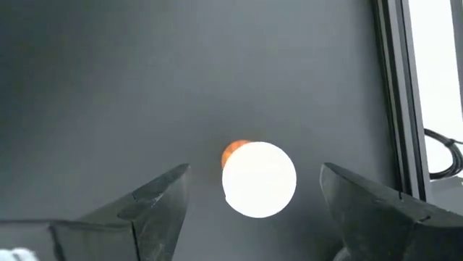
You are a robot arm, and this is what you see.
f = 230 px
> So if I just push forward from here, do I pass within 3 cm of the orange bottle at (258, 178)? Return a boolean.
true
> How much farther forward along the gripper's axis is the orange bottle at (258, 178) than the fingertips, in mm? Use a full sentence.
Along the gripper's pointing direction, the orange bottle at (258, 178) lies ahead of the fingertips by 23 mm.
